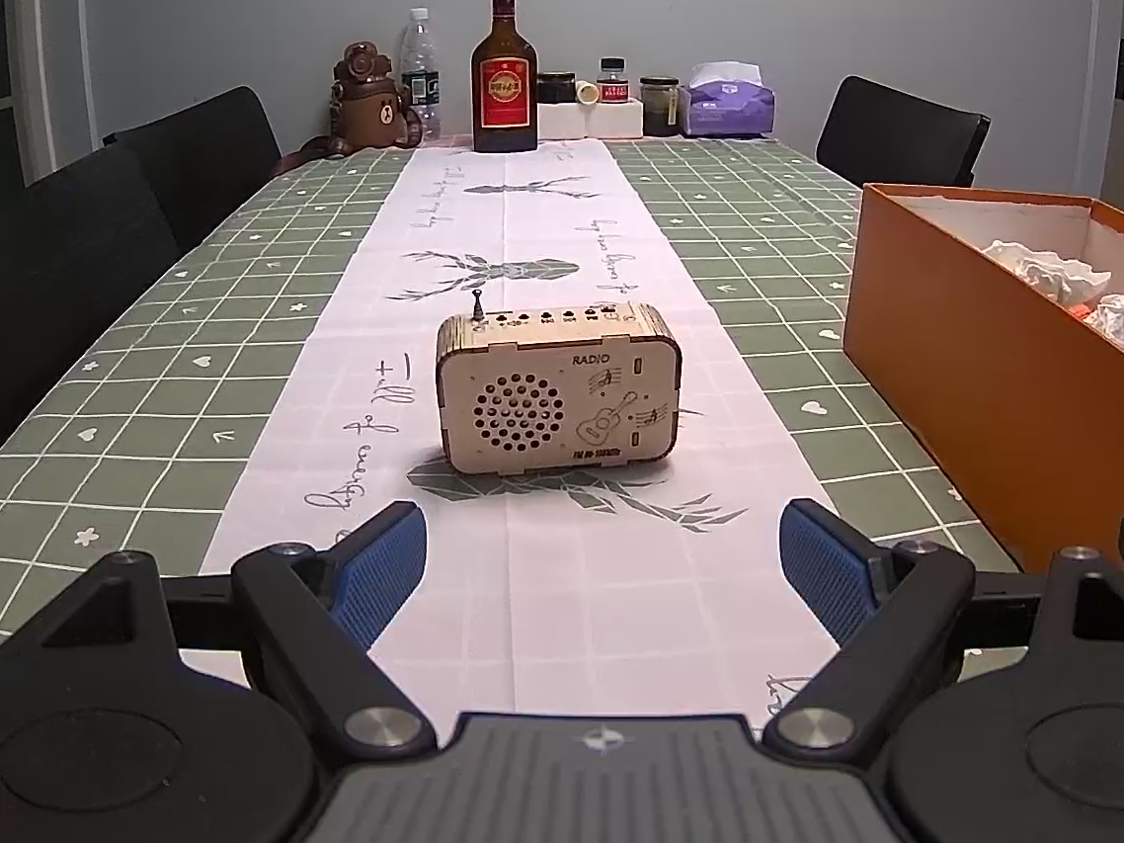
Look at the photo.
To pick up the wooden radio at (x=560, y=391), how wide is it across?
79 millimeters

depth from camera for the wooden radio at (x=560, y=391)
345 millimeters

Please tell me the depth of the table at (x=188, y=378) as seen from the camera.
443 millimeters

